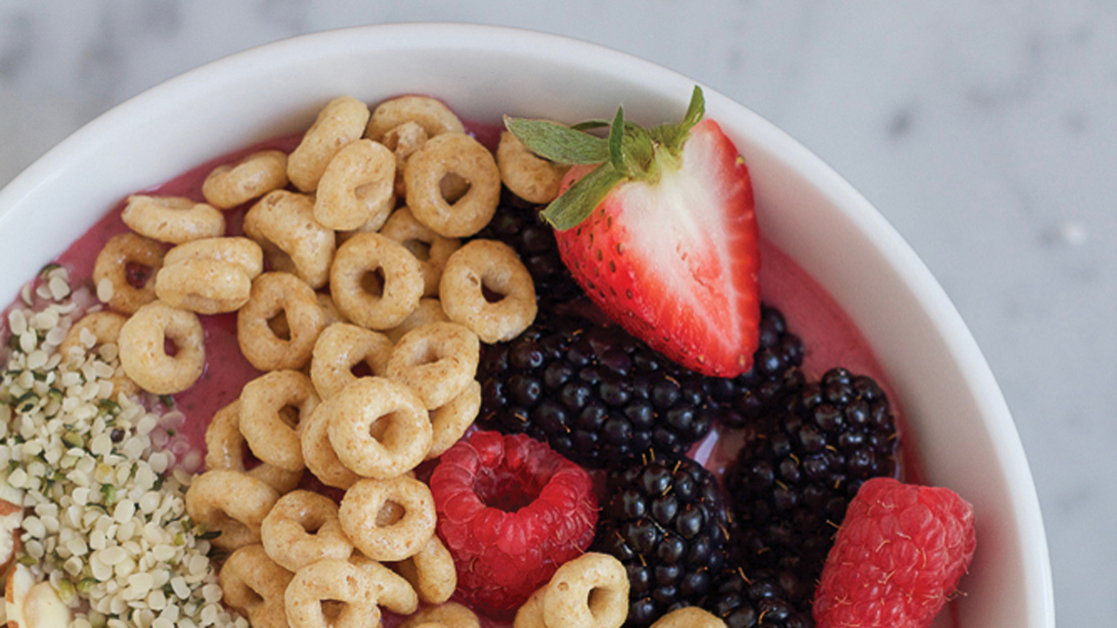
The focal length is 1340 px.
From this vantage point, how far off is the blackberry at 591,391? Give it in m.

The camera is 0.162 m from the blackberry at 591,391.

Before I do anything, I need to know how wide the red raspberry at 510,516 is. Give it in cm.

Just about 2.1 cm.

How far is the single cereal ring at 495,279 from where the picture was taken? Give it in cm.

Depth: 16.8 cm.

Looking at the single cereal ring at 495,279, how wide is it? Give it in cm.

I'd put it at 1.3 cm.

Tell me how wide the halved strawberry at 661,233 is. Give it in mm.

24 mm wide.

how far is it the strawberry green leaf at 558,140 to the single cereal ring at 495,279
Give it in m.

~0.021 m

